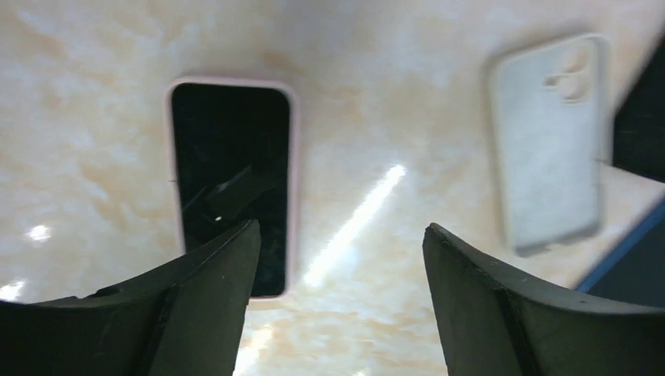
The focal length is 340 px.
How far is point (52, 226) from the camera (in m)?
0.219
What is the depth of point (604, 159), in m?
0.245
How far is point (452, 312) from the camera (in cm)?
11.0
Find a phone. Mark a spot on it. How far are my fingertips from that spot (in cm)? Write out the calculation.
Where the fingertips would meet: at (338, 232), depth ≈ 14.9 cm
Phone: at (231, 117), depth ≈ 19.8 cm
Forward = object depth − fingertip depth = 19.8 − 14.9 = 4.9 cm
Right of the fingertips ≈ -6.2 cm
Down from the fingertips ≈ -6.0 cm
Total distance = √(forward² + right² + down²) = √(4.9² + (-6.2)² + (-6.0)²) = 9.9 cm
